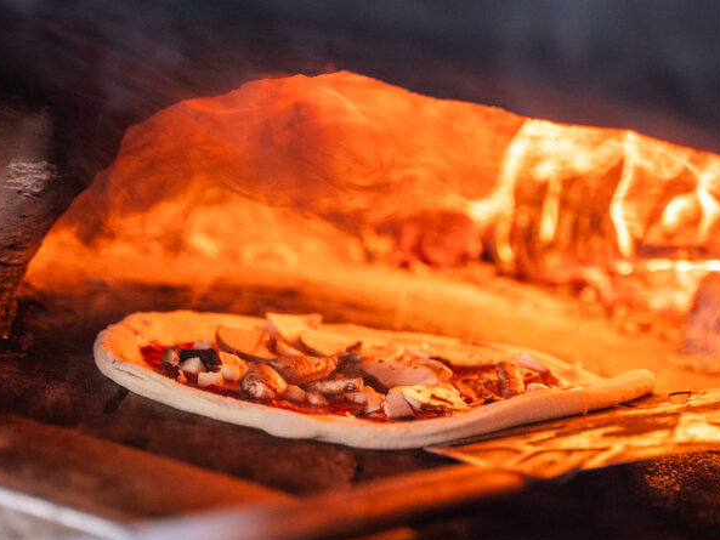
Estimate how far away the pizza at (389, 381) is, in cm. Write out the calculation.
Edge pixels: (110, 325), (636, 399)
True size ≈ 29.8 cm
Size in pixels = √((636 − 110)² + (399 − 325)²) = 531 px
Focal length ≈ 2170 px
Depth = focal length × true size ÷ size in pixels = 2170 × 29.8 ÷ 531 = 121.8 cm
